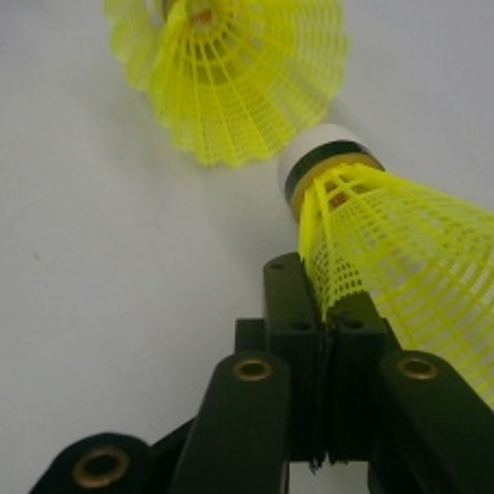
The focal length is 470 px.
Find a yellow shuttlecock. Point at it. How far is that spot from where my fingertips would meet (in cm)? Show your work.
Where the fingertips would meet: pixel (302, 288), depth ≈ 11.2 cm
Yellow shuttlecock: pixel (236, 62), depth ≈ 17.9 cm
Forward = object depth - fingertip depth = 17.9 - 11.2 = 6.7 cm
Right of the fingertips ≈ -2.0 cm
Down from the fingertips ≈ -8.2 cm
Straight-line distance = √(forward² + right² + down²) = √(6.7² + (-2.0)² + (-8.2)²) = 10.8 cm
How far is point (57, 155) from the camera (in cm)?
16.6
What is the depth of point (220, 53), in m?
0.180
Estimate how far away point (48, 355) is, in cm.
12.7
